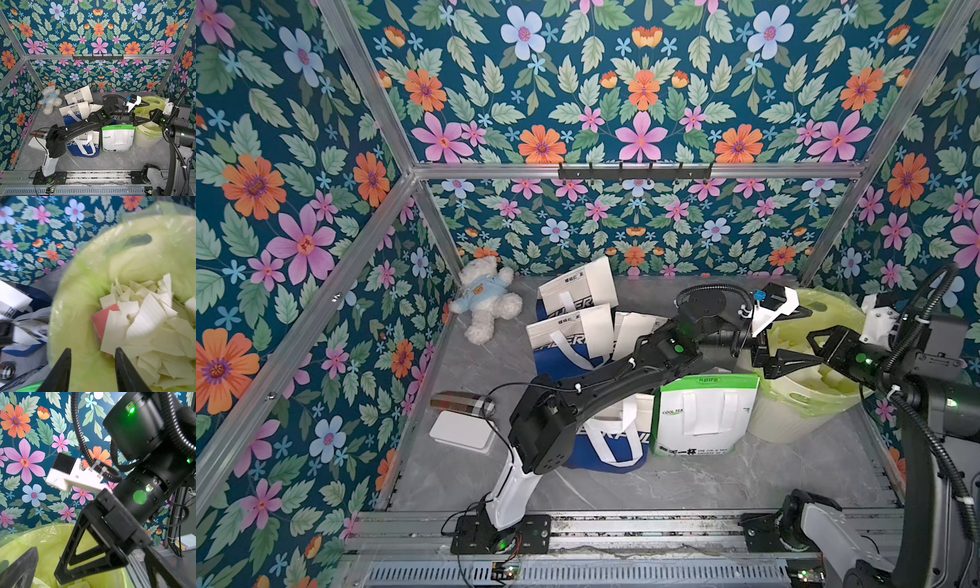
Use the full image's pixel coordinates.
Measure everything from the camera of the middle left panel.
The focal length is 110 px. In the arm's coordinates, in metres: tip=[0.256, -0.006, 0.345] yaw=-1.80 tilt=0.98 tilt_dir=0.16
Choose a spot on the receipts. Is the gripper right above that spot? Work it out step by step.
Receipts: pixel (148, 318)
Spot straight below the gripper: (131, 347)
Error right in the image ≈ 0.045 m
Error up in the image ≈ 0.056 m
Image right, in the arm's axes = (cos(yaw), sin(yaw)) = (cos(-1.80), sin(-1.80)) = (-0.227, -0.974)
Image up, in the arm's axes = (-sin(yaw), cos(yaw)) = (0.974, -0.227)
Move = error right · image right + error up · image up = 0.045 · (-0.227, -0.974) + 0.056 · (0.974, -0.227) = (0.044, -0.057) m
New position = tip + move = (0.256, -0.006) + (0.044, -0.057) = (0.300, -0.063) m
Length of the move = √(0.044² + (-0.057)²) = 0.072 m
Lined up (within 0.02 m)? 0.072 ≥ 0.02, so no
